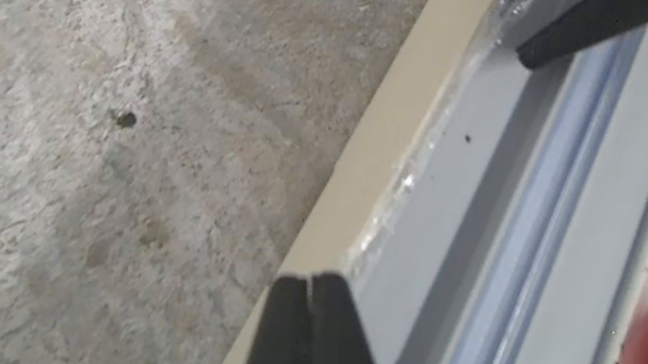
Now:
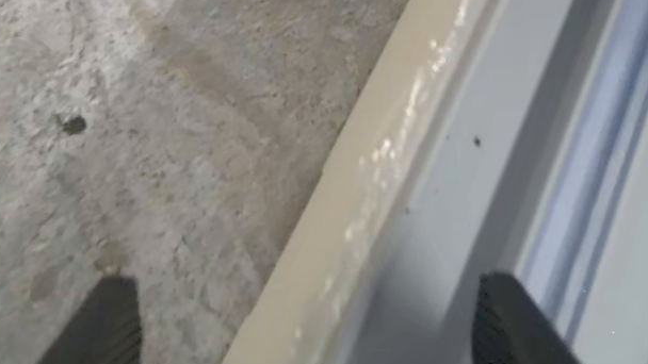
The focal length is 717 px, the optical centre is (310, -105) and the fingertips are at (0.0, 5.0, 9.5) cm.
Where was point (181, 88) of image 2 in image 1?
[217, 93]
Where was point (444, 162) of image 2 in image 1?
[440, 152]
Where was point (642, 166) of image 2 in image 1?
[599, 174]
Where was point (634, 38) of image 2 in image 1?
[599, 66]
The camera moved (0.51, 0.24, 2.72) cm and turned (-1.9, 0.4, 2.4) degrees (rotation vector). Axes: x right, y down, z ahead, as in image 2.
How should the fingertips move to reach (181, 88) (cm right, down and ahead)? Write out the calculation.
Match in image 1: (217, 93)
Lens distortion: small
With the camera's turn undone = (217, 93) rotated by (1.9, -0.4, -2.4) degrees = (221, 72)
Disparity in x = 221 - 181 = 40 px
Pixels from centre = 221 - 310 = -89 px
Depth = (focal length * move right - pixels from centre * move ahead) / disparity = (717 * 0.51 - (-89) * 2.72) / 40 = (365.67 - (-242.08)) / 40 = 607.75 / 40 = 15.2 cm
Right of the camera ≈ -2.7 cm
Down from the camera ≈ 3.8 cm
Offset = (right, down, depth) - fingertips = (-2.7, 3.8, 15.2) - (0.0, 5.0, 9.5) = (-2.7, -1.2, 5.7) cm
If I closed now, would that point be between the fingertips? no
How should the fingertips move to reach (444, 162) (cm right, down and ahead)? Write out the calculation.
Match in image 1: (440, 152)
Lens distortion: small
With the camera's turn undone = (440, 152) rotated by (1.9, -0.4, -2.4) degrees = (443, 120)
Disparity in y = 120 - 162 = -42 px
Pixels from centre = 120 - (-105) = 225 px
Depth = (focal length * move down - pixels from centre * move ahead) / disparity = (717 * 0.24 - 225 * 2.72) / (-42) = (172.08 - 612) / (-42) = -439.92 / (-42) = 10.5 cm
Right of the camera ≈ 2.0 cm
Down from the camera ≈ 3.7 cm
Offset = (right, down, depth) - fingertips = (2.0, 3.7, 10.5) - (0.0, 5.0, 9.5) = (2.0, -1.3, 1.0) cm
If I closed now, would that point be between the fingertips? maybe
